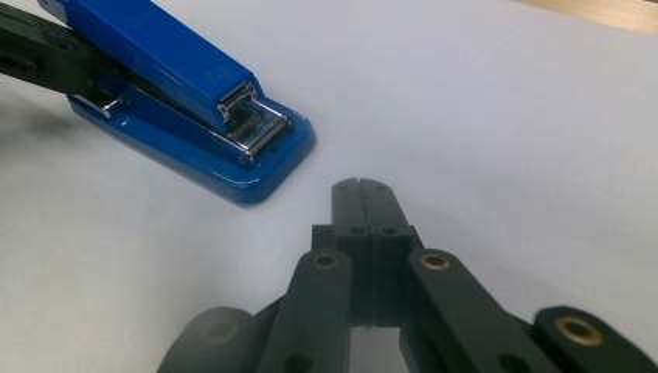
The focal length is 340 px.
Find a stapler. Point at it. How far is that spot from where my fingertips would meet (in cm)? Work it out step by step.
Where the fingertips would meet: at (355, 205), depth ≈ 11.2 cm
Stapler: at (146, 80), depth ≈ 13.7 cm
Forward = object depth − fingertip depth = 13.7 − 11.2 = 2.5 cm
Right of the fingertips ≈ -8.3 cm
Down from the fingertips ≈ -5.0 cm
Total distance = √(forward² + right² + down²) = √(2.5² + (-8.3)² + (-5.0)²) = 10.0 cm
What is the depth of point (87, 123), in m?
0.17
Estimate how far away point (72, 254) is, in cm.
12.7
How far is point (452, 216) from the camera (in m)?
0.13
